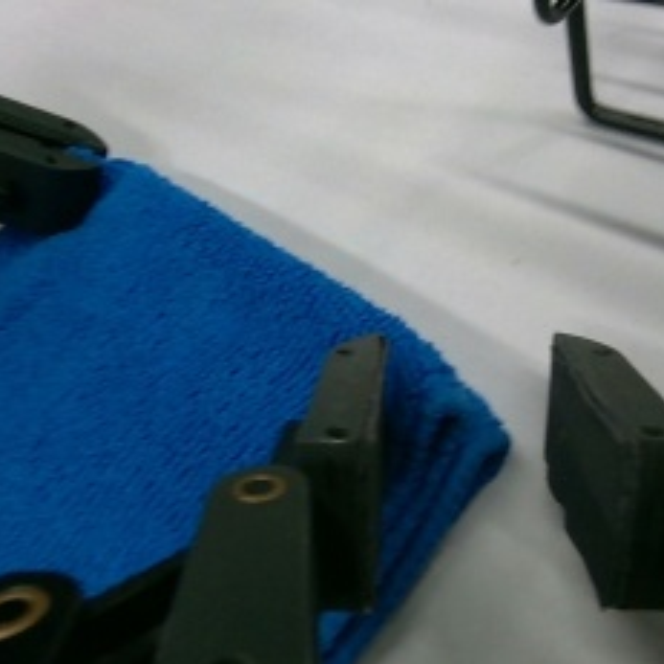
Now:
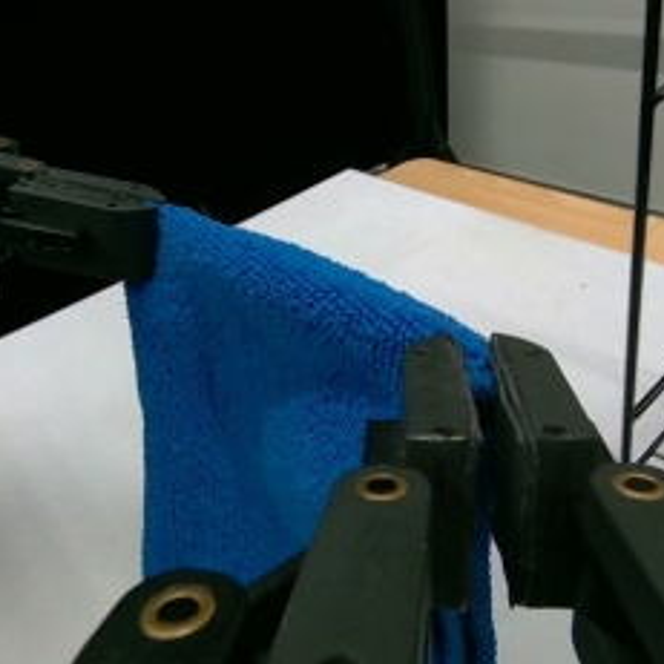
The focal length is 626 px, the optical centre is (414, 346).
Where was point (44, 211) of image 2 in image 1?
moved
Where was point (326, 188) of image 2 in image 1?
out of view
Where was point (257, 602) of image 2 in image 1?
on the gripper
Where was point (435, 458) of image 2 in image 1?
on the gripper
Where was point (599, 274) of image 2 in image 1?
out of view
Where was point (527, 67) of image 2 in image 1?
out of view
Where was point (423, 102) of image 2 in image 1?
out of view
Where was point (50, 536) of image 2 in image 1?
out of view
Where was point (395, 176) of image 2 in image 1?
out of view
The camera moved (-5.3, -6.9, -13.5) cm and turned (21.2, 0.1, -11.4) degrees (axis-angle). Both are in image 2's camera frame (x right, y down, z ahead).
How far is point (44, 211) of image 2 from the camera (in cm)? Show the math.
Same point in image 1: it moved, so can't triangulate
Depth ≈ 17.7 cm
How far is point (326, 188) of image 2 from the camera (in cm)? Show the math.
Same point in image 1: out of view, so can't triangulate
Depth ≈ 65.1 cm
